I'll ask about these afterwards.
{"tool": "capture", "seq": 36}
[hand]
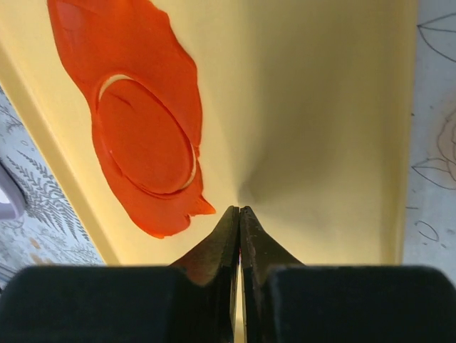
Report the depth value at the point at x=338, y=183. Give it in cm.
12.2 cm
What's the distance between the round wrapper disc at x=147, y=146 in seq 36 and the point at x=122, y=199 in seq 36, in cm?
6.0 cm
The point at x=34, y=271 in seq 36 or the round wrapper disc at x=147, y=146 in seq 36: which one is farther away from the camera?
the round wrapper disc at x=147, y=146 in seq 36
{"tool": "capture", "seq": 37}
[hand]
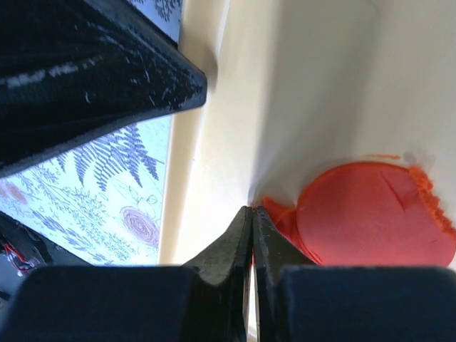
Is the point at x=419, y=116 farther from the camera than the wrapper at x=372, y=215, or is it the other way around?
the wrapper at x=372, y=215
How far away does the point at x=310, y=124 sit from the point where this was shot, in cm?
11.2 cm
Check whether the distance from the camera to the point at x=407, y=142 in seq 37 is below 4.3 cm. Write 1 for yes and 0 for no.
0
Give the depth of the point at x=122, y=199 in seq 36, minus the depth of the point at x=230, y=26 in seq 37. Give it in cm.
10.2 cm
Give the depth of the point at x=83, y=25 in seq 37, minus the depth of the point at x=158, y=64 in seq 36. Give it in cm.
-5.3 cm
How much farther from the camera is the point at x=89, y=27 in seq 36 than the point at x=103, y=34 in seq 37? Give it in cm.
5.8 cm
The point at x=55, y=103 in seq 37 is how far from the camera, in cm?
9.0 cm
